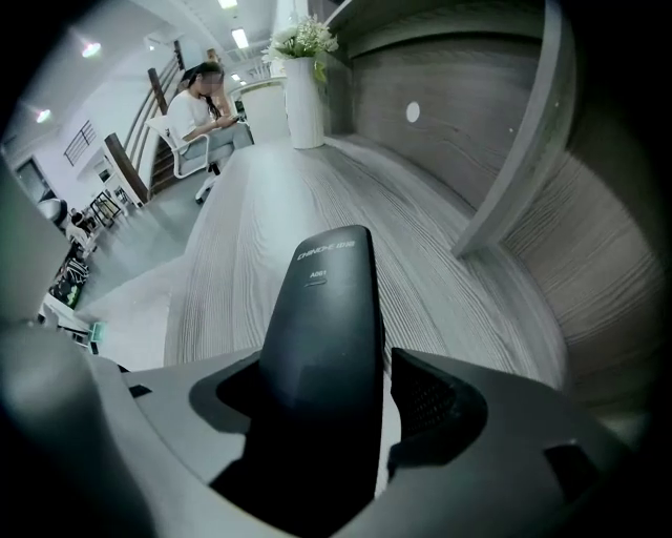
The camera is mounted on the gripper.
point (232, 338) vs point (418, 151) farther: point (418, 151)
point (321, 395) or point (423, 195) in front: point (321, 395)
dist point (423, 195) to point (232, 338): 31 cm
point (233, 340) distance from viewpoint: 11 cm
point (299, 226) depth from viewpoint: 19 cm
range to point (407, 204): 21 cm
